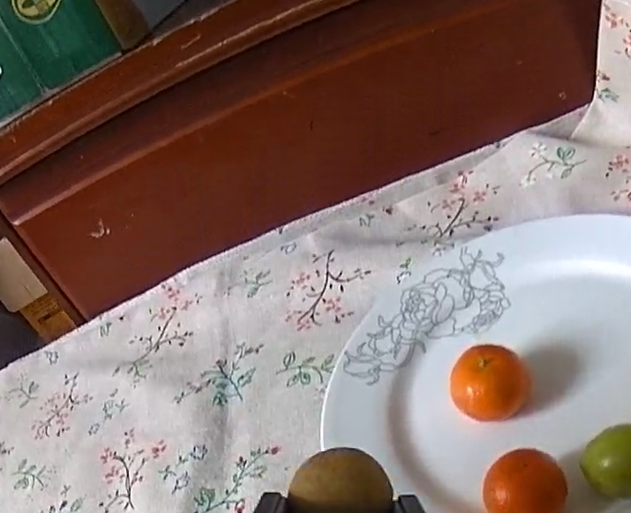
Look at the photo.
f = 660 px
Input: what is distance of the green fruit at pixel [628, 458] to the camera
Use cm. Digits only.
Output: 19.5
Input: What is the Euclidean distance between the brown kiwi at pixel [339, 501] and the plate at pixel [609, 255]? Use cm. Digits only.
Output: 22.5
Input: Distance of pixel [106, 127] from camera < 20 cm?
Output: No.
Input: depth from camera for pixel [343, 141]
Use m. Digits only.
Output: 0.414
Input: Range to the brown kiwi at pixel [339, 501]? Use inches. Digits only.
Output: 5.3
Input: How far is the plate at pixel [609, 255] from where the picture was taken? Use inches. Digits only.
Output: 11.9
